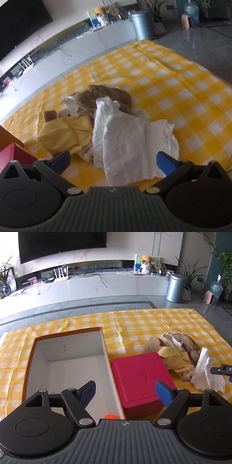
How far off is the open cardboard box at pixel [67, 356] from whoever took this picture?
0.44 m
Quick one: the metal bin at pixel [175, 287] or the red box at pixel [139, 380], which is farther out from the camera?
the metal bin
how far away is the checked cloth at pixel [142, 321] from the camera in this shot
0.61 m
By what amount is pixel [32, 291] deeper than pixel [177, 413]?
1.36 m
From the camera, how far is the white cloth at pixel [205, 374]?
0.35 m
